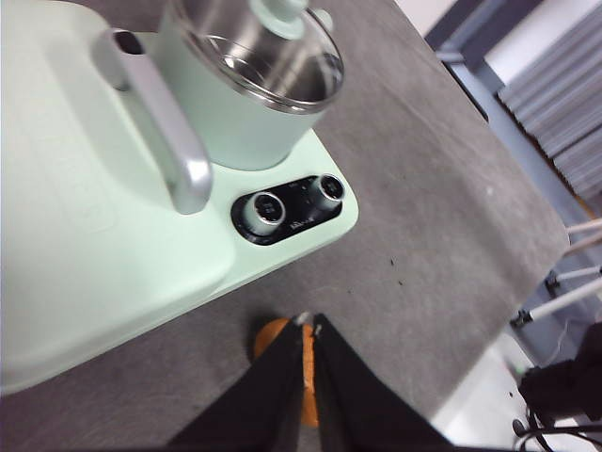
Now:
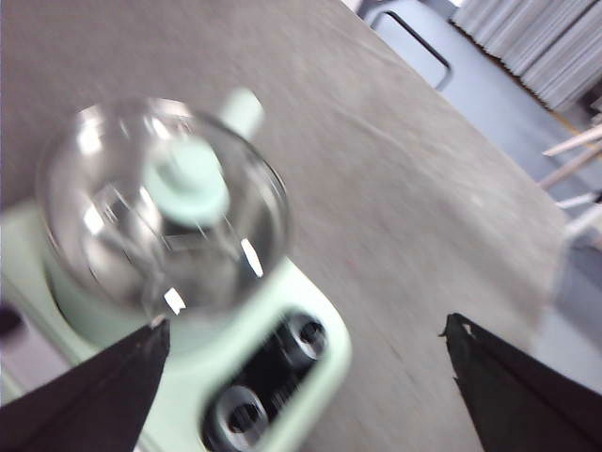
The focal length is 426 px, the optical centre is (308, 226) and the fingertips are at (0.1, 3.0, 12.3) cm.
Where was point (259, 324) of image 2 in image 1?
[289, 175]
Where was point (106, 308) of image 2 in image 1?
[206, 60]
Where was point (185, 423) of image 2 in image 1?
[221, 205]
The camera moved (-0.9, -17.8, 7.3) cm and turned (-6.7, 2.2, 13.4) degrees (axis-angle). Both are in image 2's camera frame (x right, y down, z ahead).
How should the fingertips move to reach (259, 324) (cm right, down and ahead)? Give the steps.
Same point in image 1: (289, 175)
Lens distortion: small
Without the rotation = (289, 175) rotated by (6.7, -2.2, -13.4) degrees = (255, 132)
Disparity in y = 132 − 324 = -192 px
Pixels from centre = 132 − 226 = -94 px
Depth = (focal length × move down − pixels from centre × move ahead) / disparity = (426 × (-17.8) − (-94) × 7.3) / (-192) = (-7582.8 − (-686.2)) / (-192) = -6896.6 / (-192) = 35.9 cm
Right of the camera = (x − centre x) × depth / focal length = (259 − 308) × 35.9 / 426 = -4.1 cm
Down from the camera = (y − centre y) × depth / focal length = (324 − 226) × 35.9 / 426 = 8.3 cm
From the fingertips = (right, down, depth) − fingertips = (-4.1, 8.3, 35.9) − (0.1, 3.0, 12.3) = (-4.2, 5.3, 23.6) cm
Between the fingers? no
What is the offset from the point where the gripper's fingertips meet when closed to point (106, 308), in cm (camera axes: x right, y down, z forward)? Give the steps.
Same point in image 1: (206, 60)
Lens distortion: small
Without the rotation = (206, 60) rotated by (6.7, -2.2, -13.4) degrees = (139, 30)
Disparity in y = 30 − 308 = -278 px
Pixels from centre = 30 − 226 = -196 px
Depth = (focal length × move down − pixels from centre × move ahead) / disparity = (426 × (-17.8) − (-196) × 7.3) / (-278) = (-7582.8 − (-1430.8)) / (-278) = -6152 / (-278) = 22.1 cm
Right of the camera = (x − centre x) × depth / focal length = (106 − 308) × 22.1 / 426 = -10.5 cm
Down from the camera = (y − centre y) × depth / focal length = (308 − 226) × 22.1 / 426 = 4.3 cm
From the fingertips = (right, down, depth) − fingertips = (-10.5, 4.3, 22.1) − (0.1, 3.0, 12.3) = (-10.6, 1.3, 9.8) cm
Between the fingers? no
